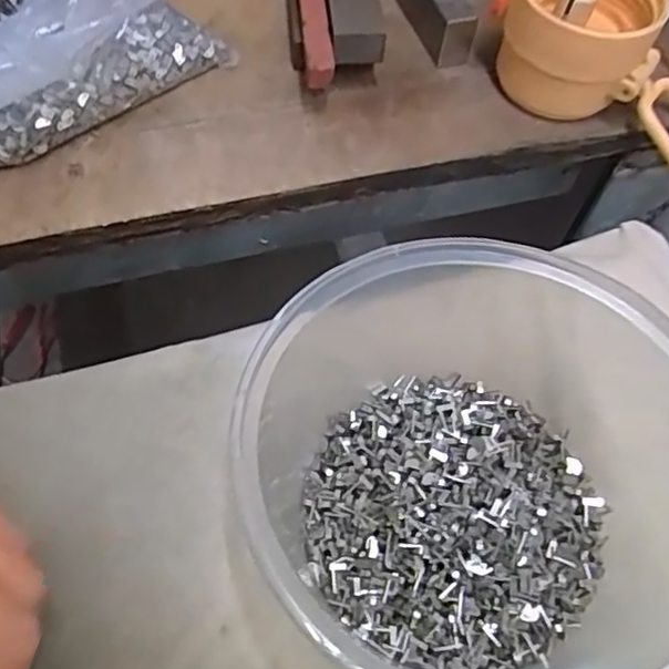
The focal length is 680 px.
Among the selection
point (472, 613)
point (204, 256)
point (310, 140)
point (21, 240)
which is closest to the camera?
point (472, 613)

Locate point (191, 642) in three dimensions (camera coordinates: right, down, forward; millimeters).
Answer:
(-46, 100, 215)

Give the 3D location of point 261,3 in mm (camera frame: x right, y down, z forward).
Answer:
(-39, -176, 367)

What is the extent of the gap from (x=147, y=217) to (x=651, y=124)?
0.224 m

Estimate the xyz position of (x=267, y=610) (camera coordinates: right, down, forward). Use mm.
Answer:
(-23, 93, 226)

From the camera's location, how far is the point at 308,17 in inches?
12.37

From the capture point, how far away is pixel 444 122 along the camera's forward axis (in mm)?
321

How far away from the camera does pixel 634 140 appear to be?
32.9cm

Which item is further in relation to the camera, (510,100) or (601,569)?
(510,100)

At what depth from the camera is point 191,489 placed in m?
0.249

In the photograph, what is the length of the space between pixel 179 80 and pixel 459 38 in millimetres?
138

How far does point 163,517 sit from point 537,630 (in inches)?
5.19

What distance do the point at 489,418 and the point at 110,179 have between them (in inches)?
7.36

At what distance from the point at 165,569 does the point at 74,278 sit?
16.0cm

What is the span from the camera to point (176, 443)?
0.259m

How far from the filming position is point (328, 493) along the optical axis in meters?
0.245

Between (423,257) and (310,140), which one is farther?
(310,140)

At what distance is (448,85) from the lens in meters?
0.332

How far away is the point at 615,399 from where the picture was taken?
0.236m

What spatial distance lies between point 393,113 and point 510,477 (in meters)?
0.177

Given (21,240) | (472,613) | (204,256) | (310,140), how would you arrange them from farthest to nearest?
(204,256) → (310,140) → (21,240) → (472,613)

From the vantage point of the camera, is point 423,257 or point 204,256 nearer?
point 423,257

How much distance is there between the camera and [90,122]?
30.2 cm
